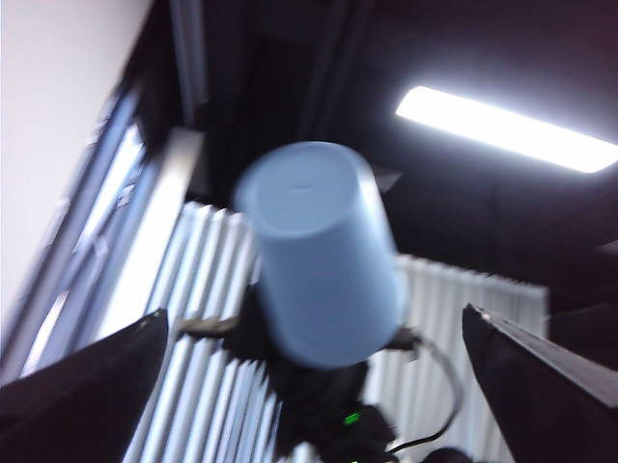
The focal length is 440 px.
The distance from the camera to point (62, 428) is 3.3 inches.
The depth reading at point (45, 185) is 51.1 inches.
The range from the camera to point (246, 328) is 13.2 inches.
